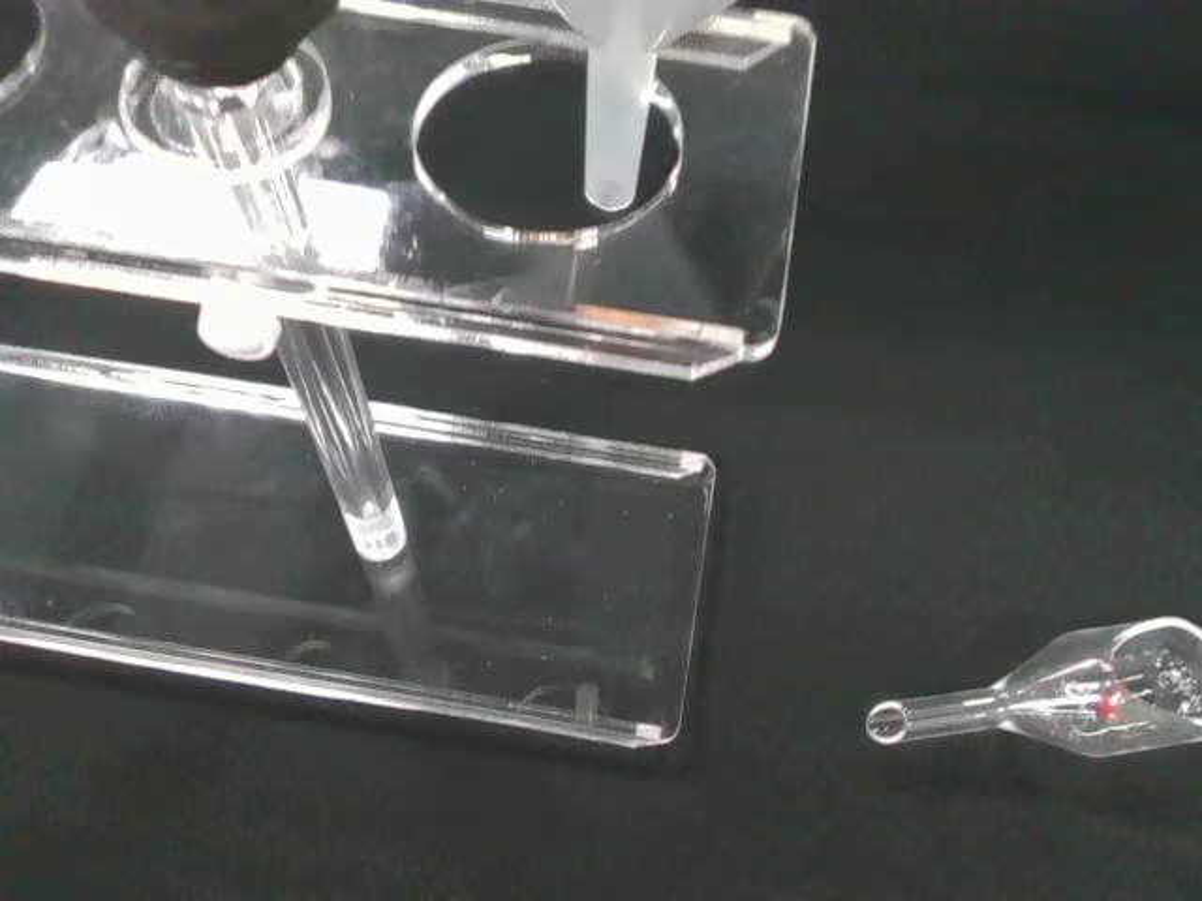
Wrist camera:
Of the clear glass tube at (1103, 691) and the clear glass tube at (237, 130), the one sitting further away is the clear glass tube at (1103, 691).
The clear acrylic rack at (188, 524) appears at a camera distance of 36 centimetres.
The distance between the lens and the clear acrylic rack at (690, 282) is 18 centimetres.
